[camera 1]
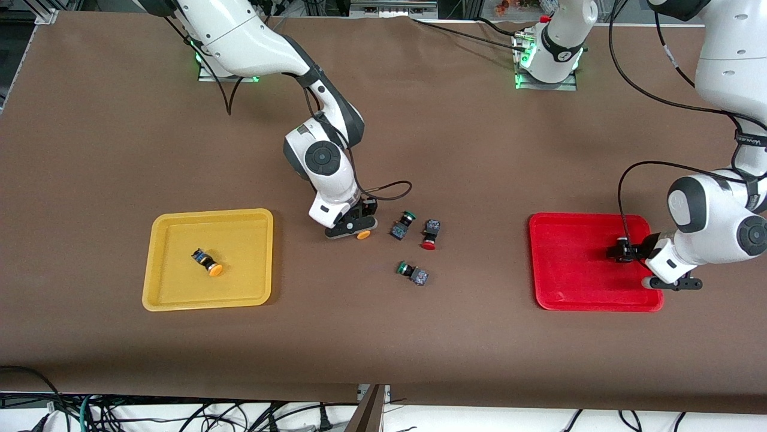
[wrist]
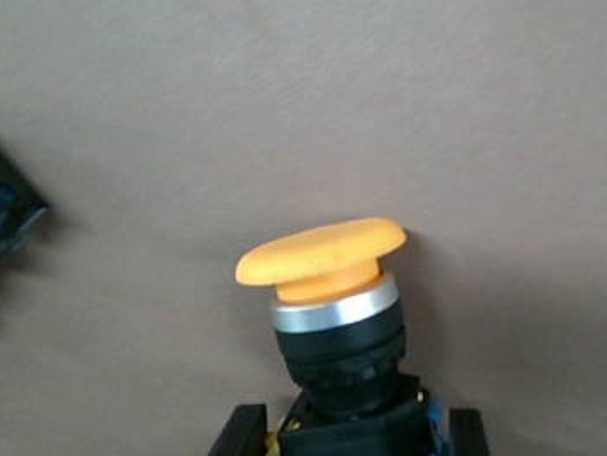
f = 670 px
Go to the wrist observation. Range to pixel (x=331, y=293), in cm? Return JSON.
{"result_cm": 14.4}
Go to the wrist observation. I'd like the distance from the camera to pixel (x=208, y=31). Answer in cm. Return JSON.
{"result_cm": 17.4}
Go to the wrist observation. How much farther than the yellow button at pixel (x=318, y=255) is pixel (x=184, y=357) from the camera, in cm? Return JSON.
{"result_cm": 4.2}
